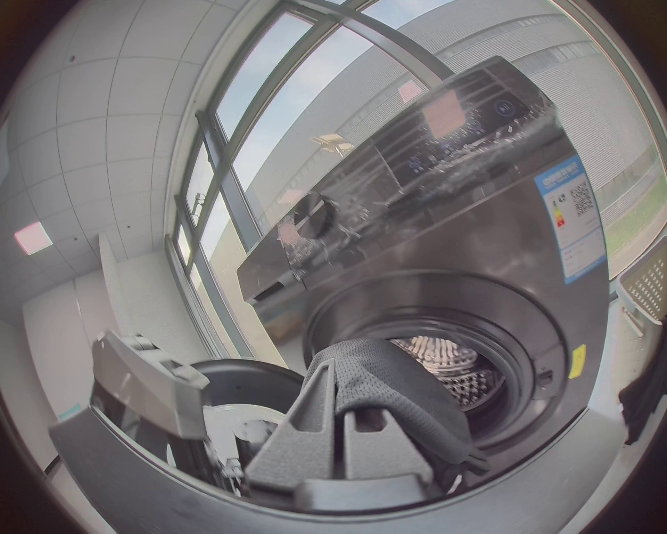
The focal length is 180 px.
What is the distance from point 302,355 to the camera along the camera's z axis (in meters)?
0.354

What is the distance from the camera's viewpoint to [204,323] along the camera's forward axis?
9.412 ft

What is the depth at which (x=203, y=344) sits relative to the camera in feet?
9.338

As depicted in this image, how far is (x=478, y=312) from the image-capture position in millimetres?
165

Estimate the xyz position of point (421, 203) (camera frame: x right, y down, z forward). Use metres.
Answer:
(0.085, -0.061, 0.158)

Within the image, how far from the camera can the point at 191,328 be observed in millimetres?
2821

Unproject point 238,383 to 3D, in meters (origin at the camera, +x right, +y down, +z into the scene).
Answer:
(-0.171, 0.210, 0.265)

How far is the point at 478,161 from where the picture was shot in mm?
117

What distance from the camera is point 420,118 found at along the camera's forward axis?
0.137 meters

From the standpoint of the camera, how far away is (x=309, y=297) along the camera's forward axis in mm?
285

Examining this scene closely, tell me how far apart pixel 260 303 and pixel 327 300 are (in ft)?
0.639

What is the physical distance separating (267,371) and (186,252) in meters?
3.524

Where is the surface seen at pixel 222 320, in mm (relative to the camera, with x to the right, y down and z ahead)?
(-1544, 740, 2208)

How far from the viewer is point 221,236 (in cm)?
184.0

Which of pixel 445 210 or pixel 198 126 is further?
pixel 198 126

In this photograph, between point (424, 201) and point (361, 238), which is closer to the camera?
point (424, 201)

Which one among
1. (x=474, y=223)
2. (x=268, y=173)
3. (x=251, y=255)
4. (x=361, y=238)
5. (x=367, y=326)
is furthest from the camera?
(x=268, y=173)

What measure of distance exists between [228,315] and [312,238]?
2549 mm

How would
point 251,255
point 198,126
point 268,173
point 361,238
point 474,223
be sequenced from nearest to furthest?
1. point 474,223
2. point 361,238
3. point 251,255
4. point 268,173
5. point 198,126

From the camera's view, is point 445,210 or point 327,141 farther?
point 327,141

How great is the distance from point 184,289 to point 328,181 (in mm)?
3910

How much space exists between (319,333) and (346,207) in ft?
0.718

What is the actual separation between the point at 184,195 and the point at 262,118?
2098mm
